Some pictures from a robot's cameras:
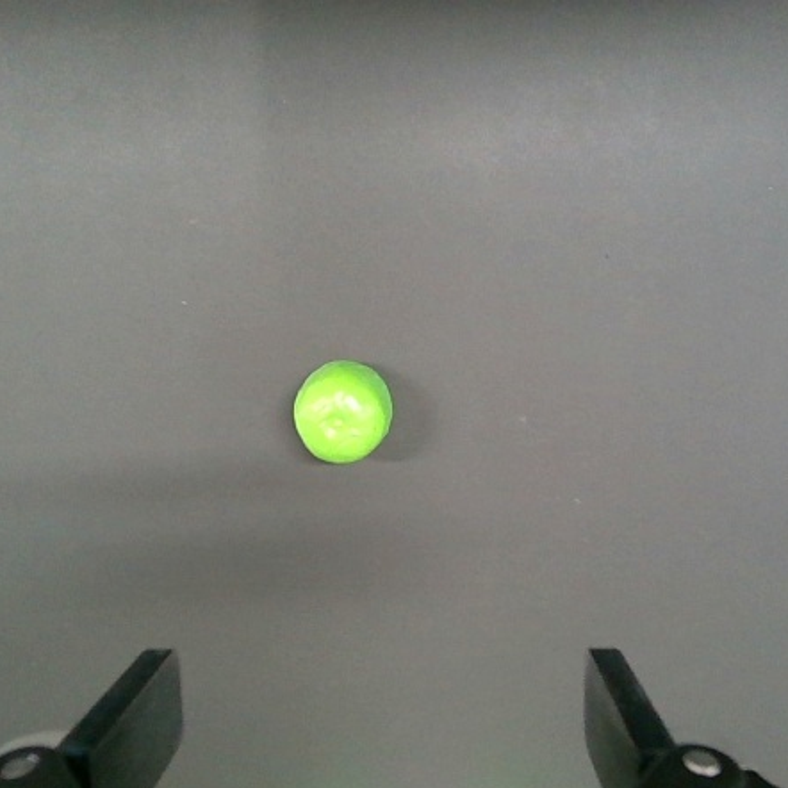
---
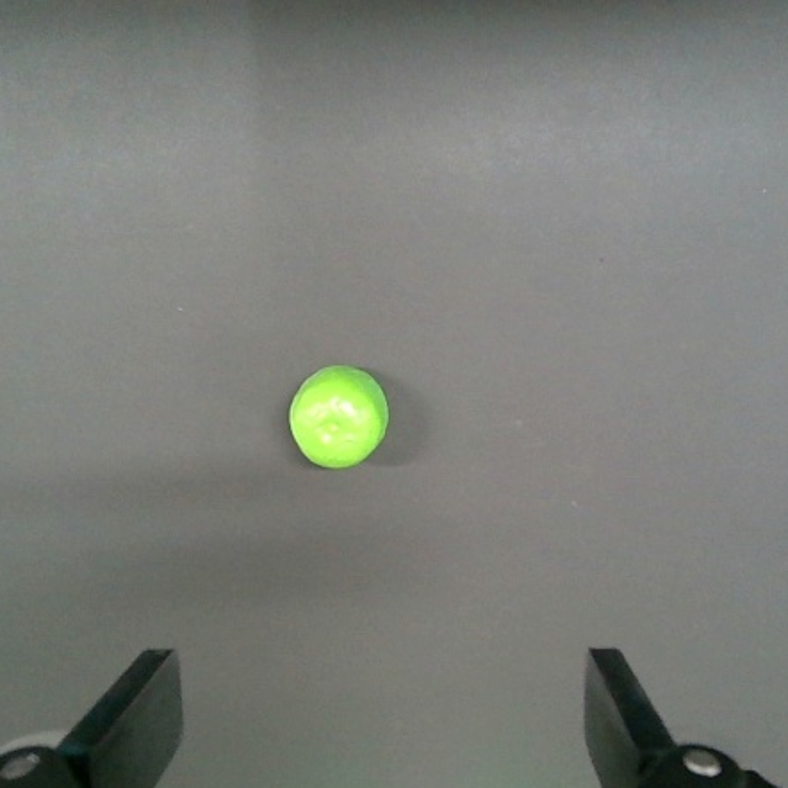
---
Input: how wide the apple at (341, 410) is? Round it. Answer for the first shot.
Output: I'd put it at 3 inches.
